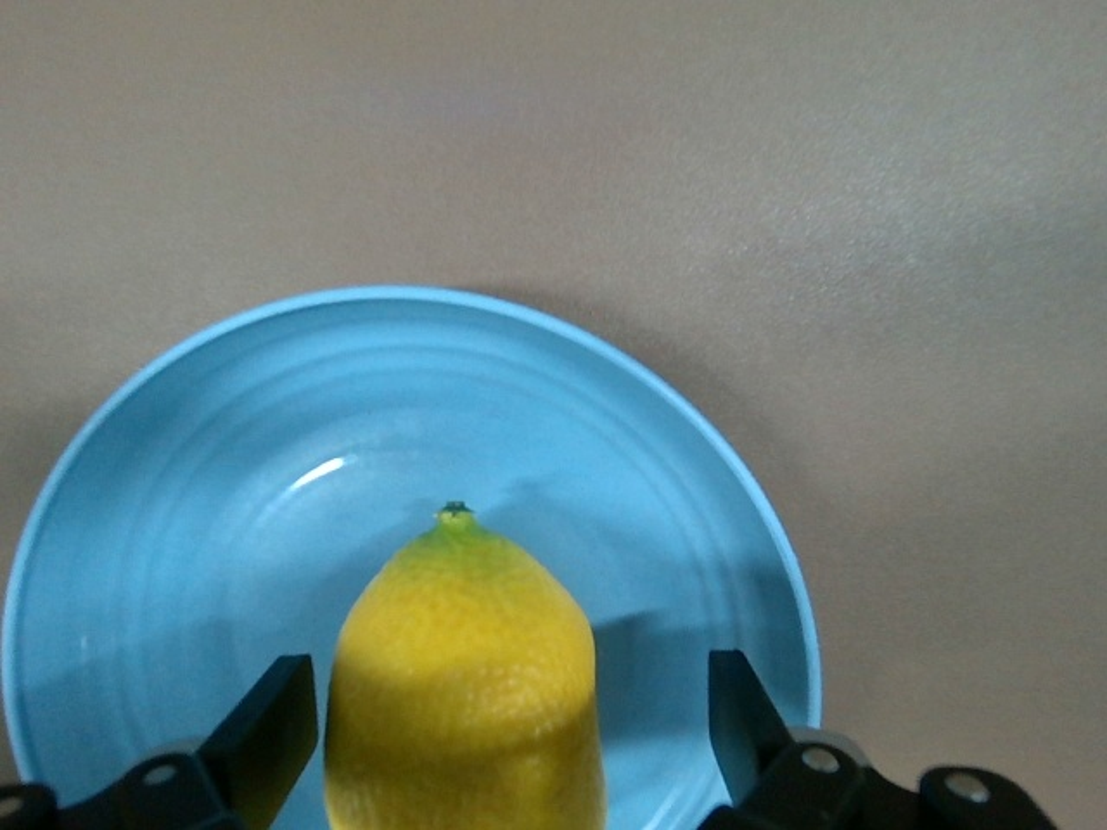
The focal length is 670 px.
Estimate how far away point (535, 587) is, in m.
0.14
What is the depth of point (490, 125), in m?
0.17
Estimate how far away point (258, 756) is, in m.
0.12
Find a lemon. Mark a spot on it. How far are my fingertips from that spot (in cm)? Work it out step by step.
Where the fingertips would meet: at (513, 661), depth ≈ 16.4 cm
Lemon: at (466, 675), depth ≈ 12.0 cm
Forward = object depth - fingertip depth = 12.0 - 16.4 = -4.4 cm
Right of the fingertips ≈ -0.6 cm
Down from the fingertips ≈ -1.4 cm
Straight-line distance = √(forward² + right² + down²) = √((-4.4)² + (-0.6)² + (-1.4)²) = 4.7 cm
